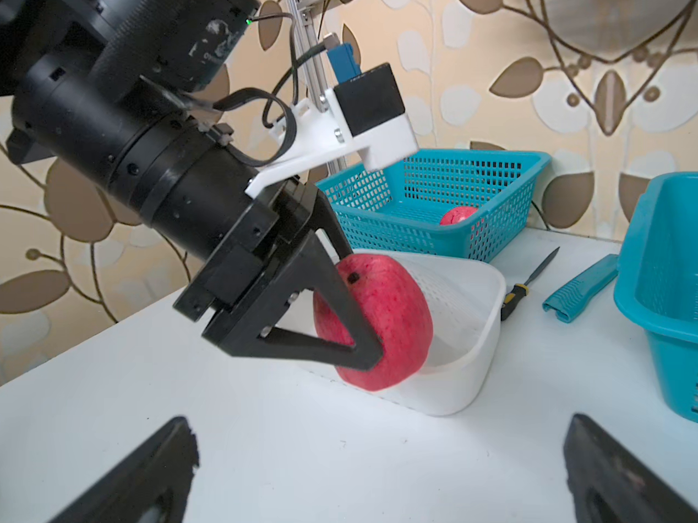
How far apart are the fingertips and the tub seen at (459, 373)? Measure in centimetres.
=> It measures 22.3cm.
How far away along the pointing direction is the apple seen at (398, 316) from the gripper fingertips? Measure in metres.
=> 0.109m in the pointing direction.
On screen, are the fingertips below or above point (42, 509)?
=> In the photo, the fingertips are above point (42, 509).
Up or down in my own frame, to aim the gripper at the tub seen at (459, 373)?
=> You'd move down.
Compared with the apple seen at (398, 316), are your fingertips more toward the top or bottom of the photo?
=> The fingertips are closer to the bottom edge than the apple seen at (398, 316).
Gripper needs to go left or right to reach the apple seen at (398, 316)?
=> The apple seen at (398, 316)? right.
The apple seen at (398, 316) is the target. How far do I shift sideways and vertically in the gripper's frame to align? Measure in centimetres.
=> You'd move 1.4cm to the right and 5.1cm down.
